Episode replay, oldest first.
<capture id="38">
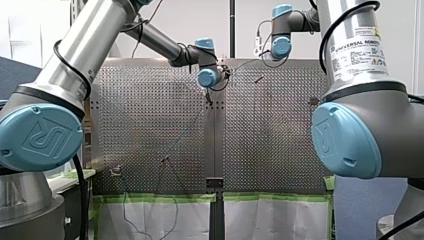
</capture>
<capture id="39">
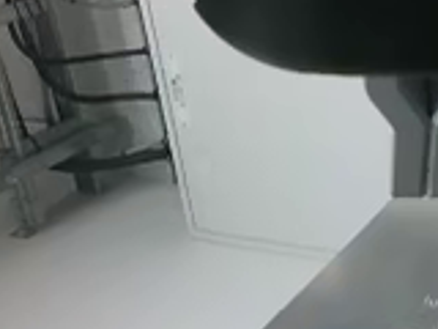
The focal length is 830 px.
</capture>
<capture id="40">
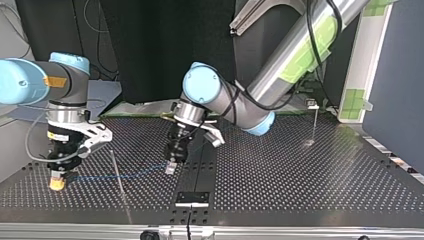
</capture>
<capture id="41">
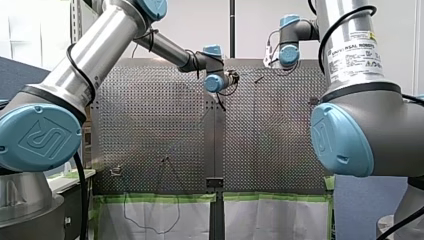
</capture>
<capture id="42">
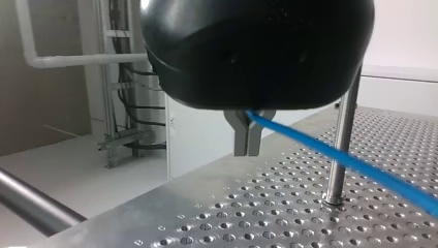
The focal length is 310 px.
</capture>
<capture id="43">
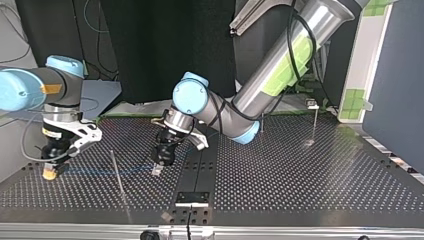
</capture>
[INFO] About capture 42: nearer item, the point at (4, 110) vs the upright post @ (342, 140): upright post @ (342, 140)
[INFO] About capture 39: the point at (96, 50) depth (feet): 6.9
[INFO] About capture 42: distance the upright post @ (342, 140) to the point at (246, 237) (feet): 0.4
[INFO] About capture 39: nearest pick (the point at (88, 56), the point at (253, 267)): point at (253, 267)
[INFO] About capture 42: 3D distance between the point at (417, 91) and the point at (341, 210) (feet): 3.0
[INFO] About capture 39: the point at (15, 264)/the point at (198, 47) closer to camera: point at (198, 47)
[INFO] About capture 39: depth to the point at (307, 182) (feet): 5.3
